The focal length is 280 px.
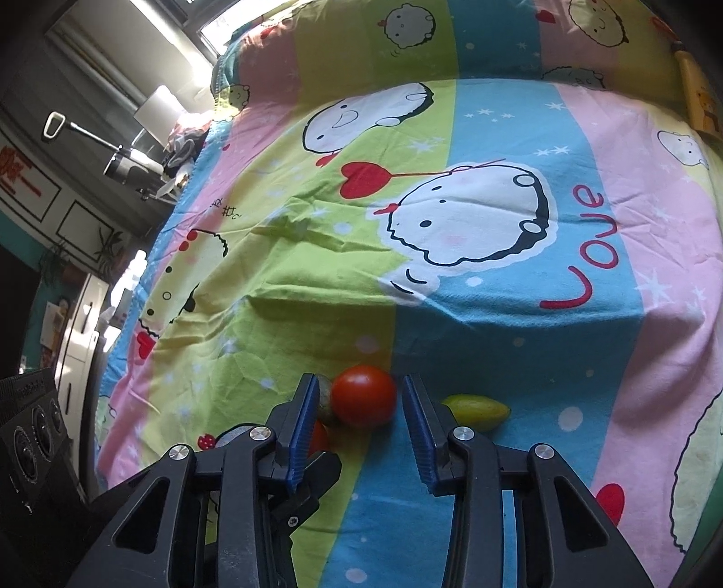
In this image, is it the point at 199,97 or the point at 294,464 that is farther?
the point at 199,97

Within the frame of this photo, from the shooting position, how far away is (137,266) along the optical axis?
2.444 ft

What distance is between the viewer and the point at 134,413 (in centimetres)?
21.4

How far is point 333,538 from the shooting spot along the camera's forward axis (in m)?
0.115

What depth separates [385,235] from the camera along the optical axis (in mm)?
162

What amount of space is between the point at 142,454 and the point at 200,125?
70.3 cm

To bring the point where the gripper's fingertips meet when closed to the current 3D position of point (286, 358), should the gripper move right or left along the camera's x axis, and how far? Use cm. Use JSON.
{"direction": "left", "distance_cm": 4.5}

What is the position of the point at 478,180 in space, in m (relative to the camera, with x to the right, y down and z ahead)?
(0.078, -0.084, 0.156)

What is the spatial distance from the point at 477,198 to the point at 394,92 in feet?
0.750

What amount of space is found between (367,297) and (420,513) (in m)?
0.112

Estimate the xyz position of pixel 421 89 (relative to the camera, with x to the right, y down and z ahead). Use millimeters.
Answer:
(73, -256, 245)

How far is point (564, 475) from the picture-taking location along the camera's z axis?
0.052m

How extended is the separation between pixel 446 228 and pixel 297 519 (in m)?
0.155

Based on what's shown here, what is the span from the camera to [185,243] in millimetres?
269

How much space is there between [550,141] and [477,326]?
17.2 centimetres

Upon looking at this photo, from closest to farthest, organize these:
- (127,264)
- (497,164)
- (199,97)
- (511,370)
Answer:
(511,370) → (497,164) → (199,97) → (127,264)

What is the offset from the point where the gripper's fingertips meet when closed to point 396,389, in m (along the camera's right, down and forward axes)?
(0.017, 0.003, 0.006)

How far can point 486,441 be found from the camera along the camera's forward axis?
0.073 m

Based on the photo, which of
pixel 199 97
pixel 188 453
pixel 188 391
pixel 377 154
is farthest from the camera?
pixel 199 97

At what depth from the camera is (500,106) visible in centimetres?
19.2

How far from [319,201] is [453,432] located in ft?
0.609

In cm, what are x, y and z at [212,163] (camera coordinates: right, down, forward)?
(-24.2, -24.0, 36.6)

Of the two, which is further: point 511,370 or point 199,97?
point 199,97

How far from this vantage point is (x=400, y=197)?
0.183 m

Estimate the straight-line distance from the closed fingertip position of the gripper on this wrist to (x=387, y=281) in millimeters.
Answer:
52

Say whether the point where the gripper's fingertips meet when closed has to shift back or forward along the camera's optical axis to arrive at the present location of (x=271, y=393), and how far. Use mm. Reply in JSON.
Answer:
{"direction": "forward", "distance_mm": 25}

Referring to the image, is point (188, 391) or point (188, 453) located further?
point (188, 391)
